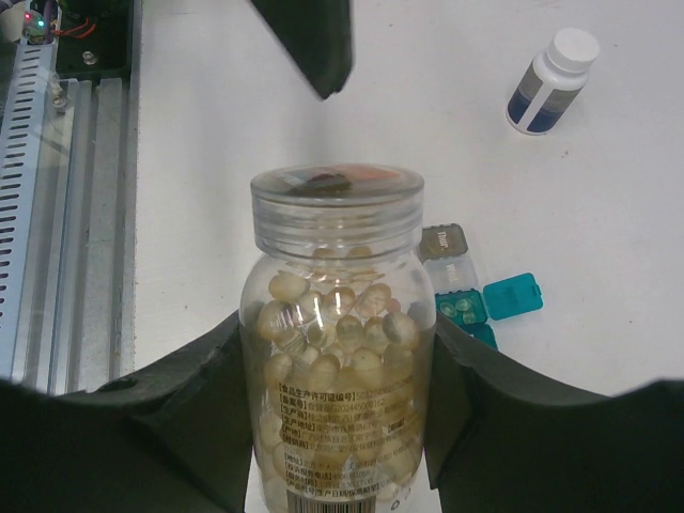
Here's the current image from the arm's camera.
* **measured depth of the spot at pixel (337, 326):** 0.08 meters
* **the spot at pixel (64, 106) vs the spot at pixel (666, 30) farther:** the spot at pixel (666, 30)
* **range offset the spot at pixel (484, 31) behind the spot at pixel (164, 494):** 0.40 meters
* **dist the spot at pixel (164, 494) to the spot at pixel (621, 210):** 0.44 meters
* **lens-to-spot at pixel (621, 210) distance:** 0.39 meters
